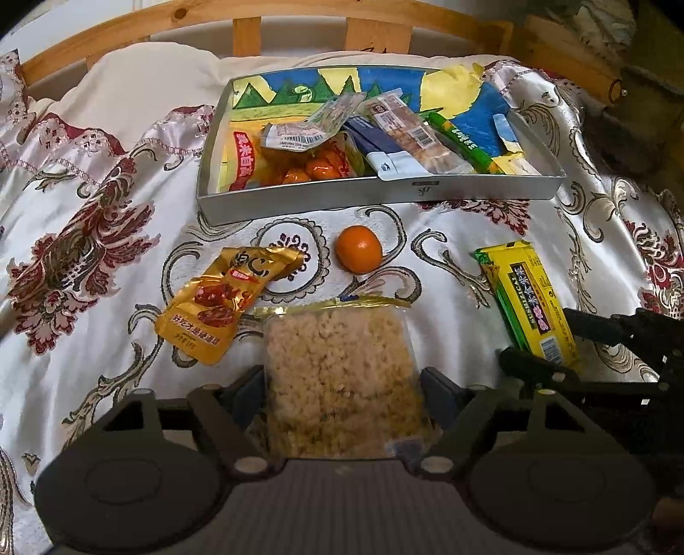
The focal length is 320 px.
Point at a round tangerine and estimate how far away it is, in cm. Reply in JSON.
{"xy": [358, 249], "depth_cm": 20.9}
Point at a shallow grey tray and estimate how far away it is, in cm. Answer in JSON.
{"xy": [385, 192], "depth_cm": 24.9}
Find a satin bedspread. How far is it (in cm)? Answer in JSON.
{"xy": [107, 179], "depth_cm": 21.5}
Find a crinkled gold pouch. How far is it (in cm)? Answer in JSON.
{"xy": [222, 299], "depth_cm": 19.6}
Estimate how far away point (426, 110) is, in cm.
35.3
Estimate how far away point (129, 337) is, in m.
0.17
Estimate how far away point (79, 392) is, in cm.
13.9
